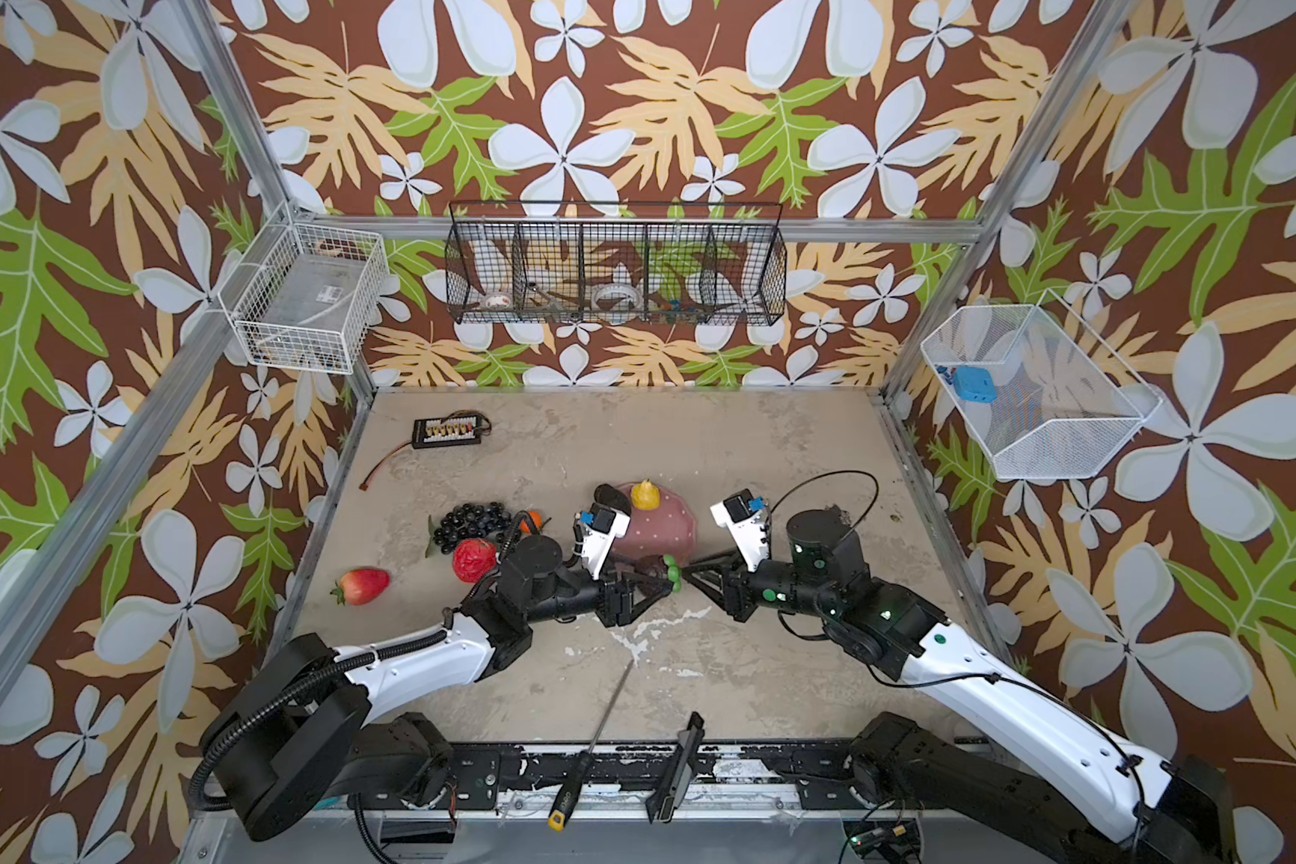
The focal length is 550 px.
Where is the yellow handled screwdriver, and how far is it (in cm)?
(568, 797), 72.3 cm
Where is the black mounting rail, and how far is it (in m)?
(722, 776), 0.765 m
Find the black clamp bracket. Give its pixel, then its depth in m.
(660, 807), 0.716 m
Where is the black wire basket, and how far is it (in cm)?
(519, 263), 98.4 cm
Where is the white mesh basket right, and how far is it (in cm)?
(1037, 393), 84.1 cm
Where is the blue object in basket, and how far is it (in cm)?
(974, 384), 87.5 cm
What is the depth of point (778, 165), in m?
0.875
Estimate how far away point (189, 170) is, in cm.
72.1
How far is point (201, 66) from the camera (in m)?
0.741
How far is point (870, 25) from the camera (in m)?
0.730
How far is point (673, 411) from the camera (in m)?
1.206
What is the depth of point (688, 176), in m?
0.891
